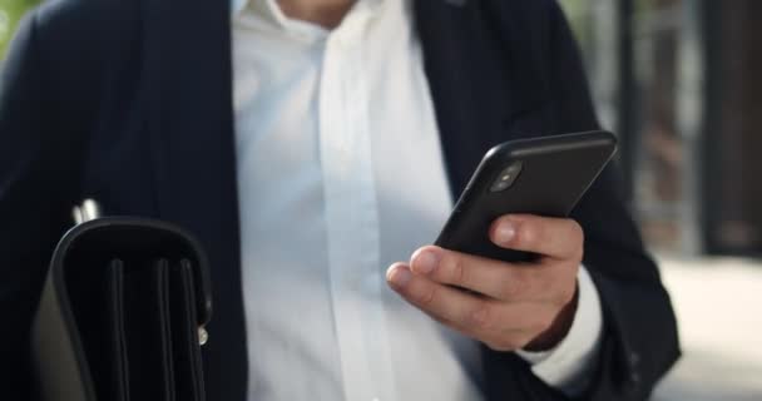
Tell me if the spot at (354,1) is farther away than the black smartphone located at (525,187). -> yes
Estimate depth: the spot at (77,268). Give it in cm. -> around 96.0 cm
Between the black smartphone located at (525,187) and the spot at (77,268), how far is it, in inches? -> around 10.4 in
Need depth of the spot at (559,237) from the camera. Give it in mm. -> around 1015 mm
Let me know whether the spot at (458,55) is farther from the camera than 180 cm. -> no
